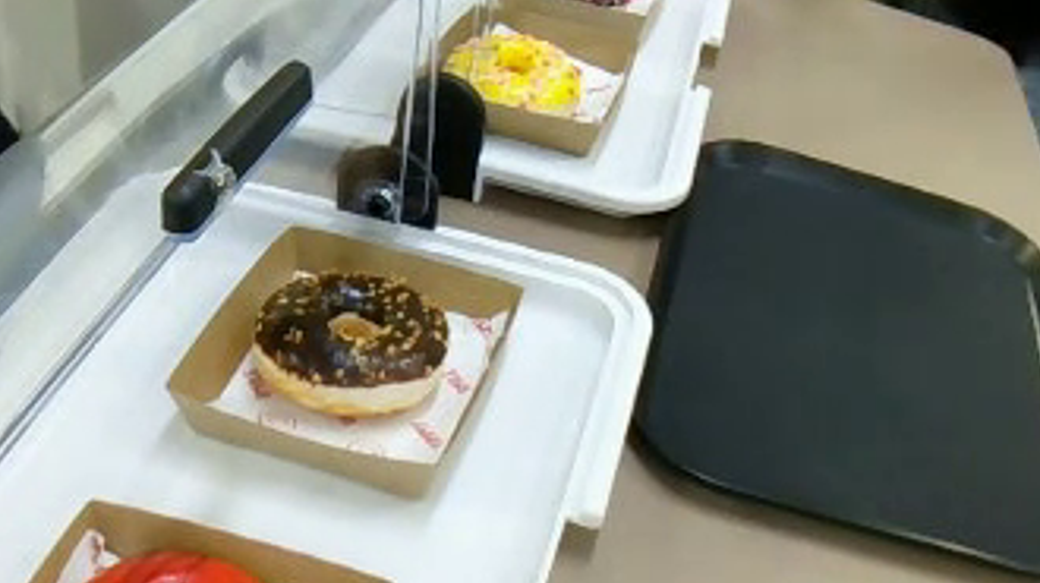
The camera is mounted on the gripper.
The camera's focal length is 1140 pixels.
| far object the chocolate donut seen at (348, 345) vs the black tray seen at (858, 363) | The black tray |
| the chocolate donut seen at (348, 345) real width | 94 millimeters |
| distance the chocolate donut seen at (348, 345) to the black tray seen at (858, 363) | 322 millimeters |
